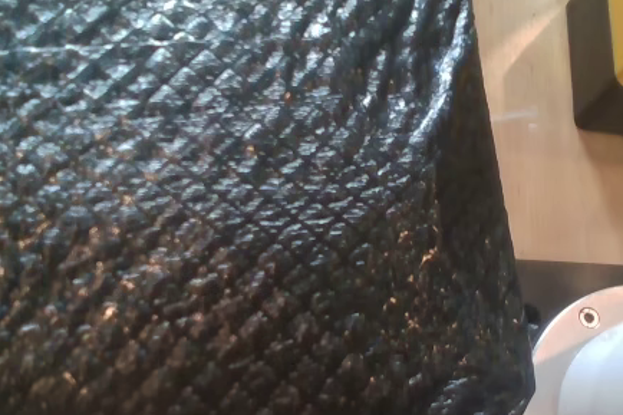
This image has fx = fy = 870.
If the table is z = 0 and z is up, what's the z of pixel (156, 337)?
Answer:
9.9 centimetres
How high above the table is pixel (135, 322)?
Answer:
10.0 centimetres
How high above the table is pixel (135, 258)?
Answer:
10.0 centimetres
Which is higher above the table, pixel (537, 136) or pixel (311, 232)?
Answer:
pixel (311, 232)
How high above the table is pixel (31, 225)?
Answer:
9.9 centimetres
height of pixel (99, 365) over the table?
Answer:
9.9 centimetres
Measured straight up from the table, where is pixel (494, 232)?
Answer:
8.8 centimetres
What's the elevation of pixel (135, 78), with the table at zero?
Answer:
9.4 centimetres
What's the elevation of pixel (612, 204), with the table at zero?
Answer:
0.0 centimetres
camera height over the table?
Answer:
31.2 centimetres
